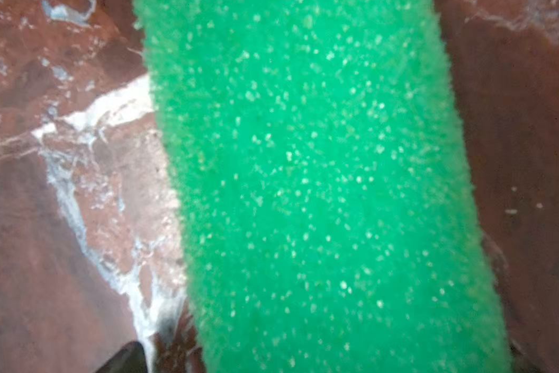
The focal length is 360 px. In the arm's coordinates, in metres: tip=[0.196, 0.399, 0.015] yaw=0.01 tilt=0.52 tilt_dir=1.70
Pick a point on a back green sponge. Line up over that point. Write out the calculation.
Back green sponge: at (341, 280)
Going straight down, the gripper lands at: (309, 351)
Error right in the picture ≈ 0.009 m
Error up in the picture ≈ 0.019 m
Picture right, in the arm's axes = (cos(yaw), sin(yaw)) = (cos(0.01), sin(0.01)) = (1.000, 0.010)
Picture up, in the arm's axes = (-sin(yaw), cos(yaw)) = (-0.010, 1.000)
Move = error right × picture right + error up × picture up = 0.009 × (1.000, 0.010) + 0.019 × (-0.010, 1.000) = (0.009, 0.019) m
Target = tip + move = (0.196, 0.399) + (0.009, 0.019) = (0.205, 0.418) m
Length of the move = √(0.009² + 0.019²) = 0.021 m
Already lined up (within 0.02 m)? 0.021 ≥ 0.02, so no
